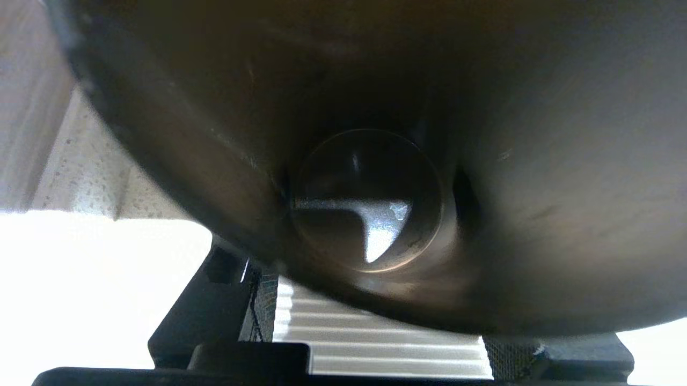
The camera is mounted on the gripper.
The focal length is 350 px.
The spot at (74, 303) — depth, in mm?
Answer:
179 millimeters
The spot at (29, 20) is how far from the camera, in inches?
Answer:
6.8 inches
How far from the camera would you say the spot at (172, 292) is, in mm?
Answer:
202 millimeters
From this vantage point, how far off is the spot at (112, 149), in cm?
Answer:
21.2 centimeters
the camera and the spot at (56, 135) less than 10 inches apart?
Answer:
Yes
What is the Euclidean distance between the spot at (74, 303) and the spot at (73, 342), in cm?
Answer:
2.0 centimeters
